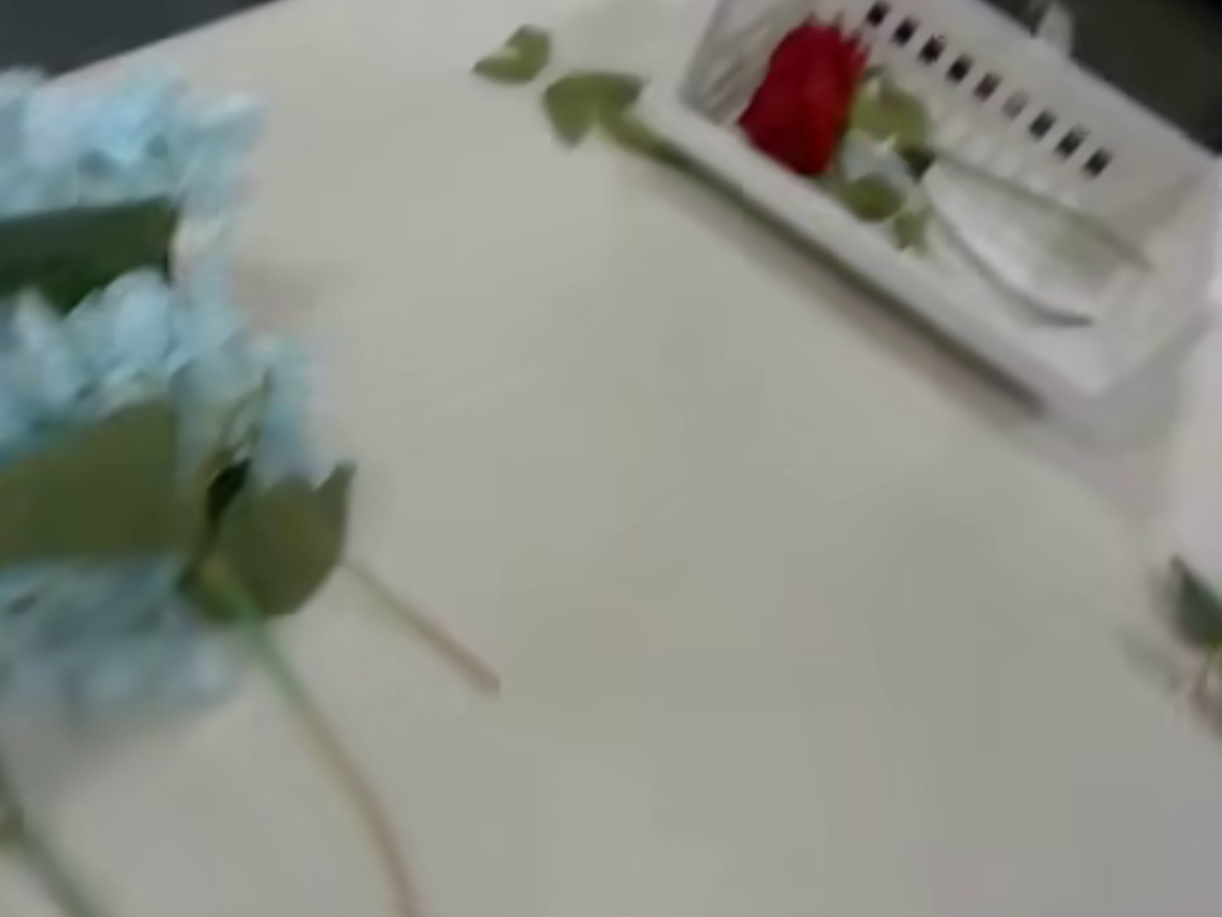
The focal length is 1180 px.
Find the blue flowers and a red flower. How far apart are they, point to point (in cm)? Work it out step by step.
Blue flowers: pixel (82, 370), depth ≈ 36.9 cm
Red flower: pixel (801, 91), depth ≈ 75.3 cm
Difference across the image ≈ 39.8 cm
Depth difference = 75.3 − 36.9 = 38.4 cm
Straight-line distance = √(difference across the image² + depth difference²) = √(39.8² + 38.4²) = 55.3 cm
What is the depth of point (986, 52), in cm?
87.4
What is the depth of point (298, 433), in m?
0.432
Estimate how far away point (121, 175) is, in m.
0.425
